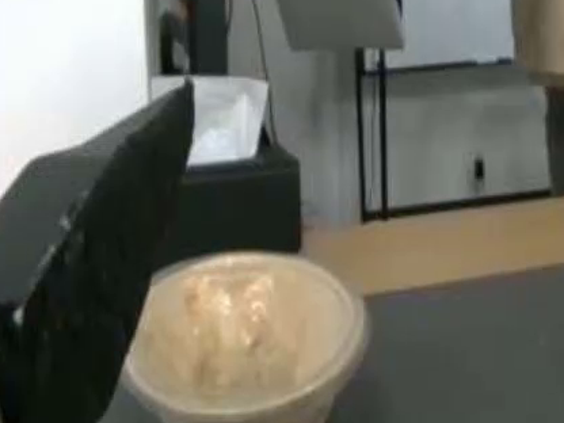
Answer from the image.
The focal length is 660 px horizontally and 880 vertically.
From the camera's viewpoint, the farther of the point at (205, 227) and the point at (453, 58) is the point at (453, 58).
From the camera's viewpoint, the farther of the point at (528, 327) and the point at (35, 242) is the point at (528, 327).
From the camera's viewpoint, the farther of the point at (345, 422) and the point at (236, 141) is the point at (236, 141).
From the lens, the point at (132, 71) is about 85.8 cm away.
